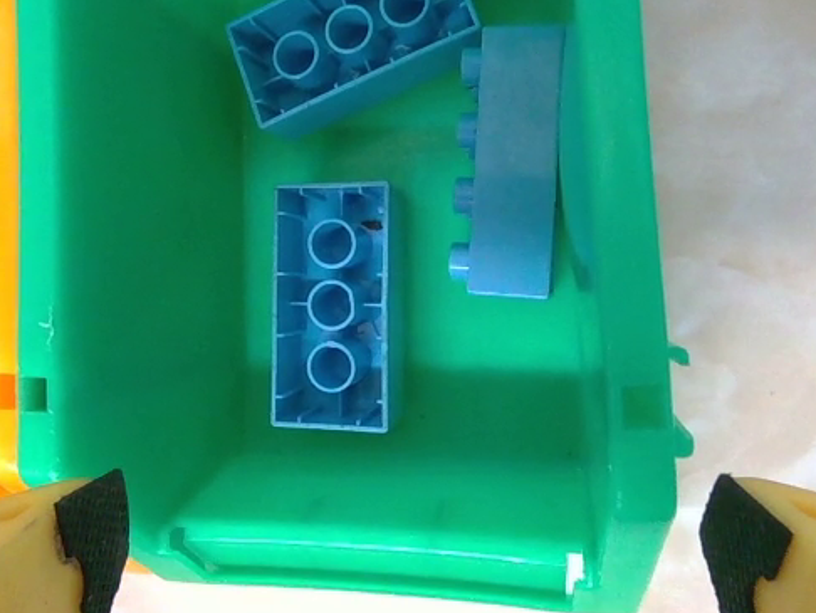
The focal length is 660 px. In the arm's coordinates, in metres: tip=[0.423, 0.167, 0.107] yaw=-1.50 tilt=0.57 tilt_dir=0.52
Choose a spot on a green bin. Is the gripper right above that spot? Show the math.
Green bin: at (104, 190)
Spot straight below the gripper: (500, 409)
Gap right in the picture ≈ -0.075 m
Gap up in the picture ≈ 0.053 m
Picture right, in the arm's axes = (cos(yaw), sin(yaw)) = (cos(-1.50), sin(-1.50)) = (0.071, -0.997)
Picture up, in the arm's axes = (-sin(yaw), cos(yaw)) = (0.997, 0.071)
Move = gap right * picture right + gap up * picture up = -0.075 * (0.071, -0.997) + 0.053 * (0.997, 0.071) = (0.048, 0.079) m
Target = tip + move = (0.423, 0.167) + (0.048, 0.079) = (0.471, 0.246) m
Distance to move = sqrt(0.048^2 + 0.079^2) = 0.092 m
Lined up (within 0.02 m)? 0.092 >= 0.02, so no
